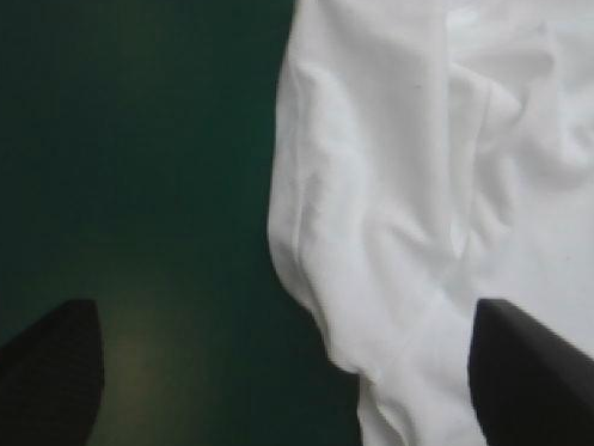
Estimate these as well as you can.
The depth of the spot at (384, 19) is 0.289 m.
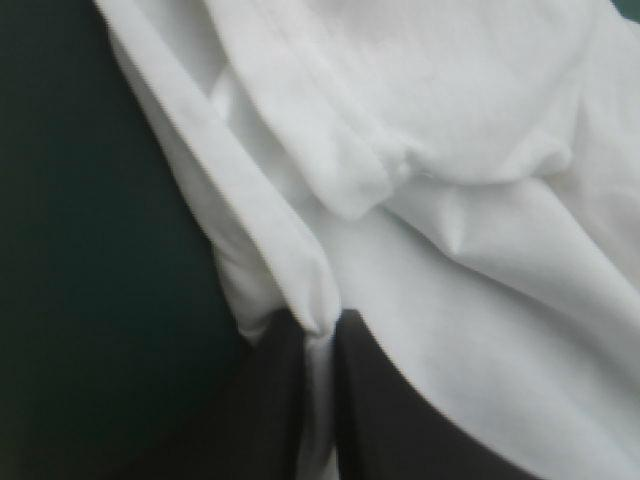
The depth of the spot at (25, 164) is 0.123 m.
